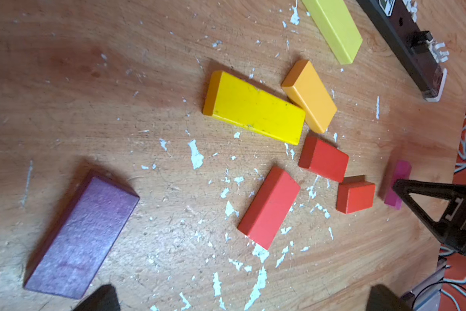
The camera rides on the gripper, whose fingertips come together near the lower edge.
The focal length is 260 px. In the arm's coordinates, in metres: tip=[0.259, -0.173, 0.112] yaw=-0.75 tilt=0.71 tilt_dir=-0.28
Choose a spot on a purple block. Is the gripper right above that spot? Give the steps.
Purple block: pixel (82, 234)
Where the gripper would land: (153, 213)
Gap right in the image ~ -0.042 m
Gap up in the image ~ 0.004 m
Image right, in the arm's axes = (cos(yaw), sin(yaw)) = (cos(-0.75), sin(-0.75)) = (0.732, -0.682)
Image up, in the arm's axes = (-sin(yaw), cos(yaw)) = (0.682, 0.732)
Move = gap right * image right + gap up * image up = -0.042 * (0.732, -0.682) + 0.004 * (0.682, 0.732) = (-0.028, 0.032) m
New position = tip + move = (0.259, -0.173) + (-0.028, 0.032) = (0.231, -0.141) m
Distance to move = sqrt((-0.028)**2 + 0.032**2) = 0.043 m
Lined up (within 0.02 m)? 0.043 >= 0.02, so no
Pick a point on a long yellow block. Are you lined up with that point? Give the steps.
Long yellow block: pixel (252, 108)
Where the gripper would land: (153, 213)
Gap right in the image ~ 0.071 m
Gap up in the image ~ 0.063 m
Image right, in the arm's axes = (cos(yaw), sin(yaw)) = (cos(-0.75), sin(-0.75)) = (0.732, -0.682)
Image up, in the arm's axes = (-sin(yaw), cos(yaw)) = (0.682, 0.732)
Move = gap right * image right + gap up * image up = 0.071 * (0.732, -0.682) + 0.063 * (0.682, 0.732) = (0.095, -0.002) m
New position = tip + move = (0.259, -0.173) + (0.095, -0.002) = (0.354, -0.175) m
Distance to move = sqrt(0.095**2 + (-0.002)**2) = 0.095 m
Lined up (within 0.02 m)? 0.095 >= 0.02, so no
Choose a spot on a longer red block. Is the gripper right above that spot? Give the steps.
Longer red block: pixel (268, 208)
Where the gripper would land: (153, 213)
Gap right in the image ~ 0.090 m
Gap up in the image ~ -0.013 m
Image right, in the arm's axes = (cos(yaw), sin(yaw)) = (cos(-0.75), sin(-0.75)) = (0.732, -0.682)
Image up, in the arm's axes = (-sin(yaw), cos(yaw)) = (0.682, 0.732)
Move = gap right * image right + gap up * image up = 0.090 * (0.732, -0.682) + (-0.013) * (0.682, 0.732) = (0.057, -0.071) m
New position = tip + move = (0.259, -0.173) + (0.057, -0.071) = (0.316, -0.244) m
Distance to move = sqrt(0.057**2 + (-0.071)**2) = 0.091 m
Lined up (within 0.02 m)? 0.091 >= 0.02, so no
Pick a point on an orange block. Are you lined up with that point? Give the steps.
Orange block: pixel (309, 95)
Where the gripper would land: (153, 213)
Gap right in the image ~ 0.133 m
Gap up in the image ~ 0.073 m
Image right, in the arm's axes = (cos(yaw), sin(yaw)) = (cos(-0.75), sin(-0.75)) = (0.732, -0.682)
Image up, in the arm's axes = (-sin(yaw), cos(yaw)) = (0.682, 0.732)
Move = gap right * image right + gap up * image up = 0.133 * (0.732, -0.682) + 0.073 * (0.682, 0.732) = (0.147, -0.037) m
New position = tip + move = (0.259, -0.173) + (0.147, -0.037) = (0.406, -0.210) m
Distance to move = sqrt(0.147**2 + (-0.037)**2) = 0.152 m
Lined up (within 0.02 m)? 0.152 >= 0.02, so no
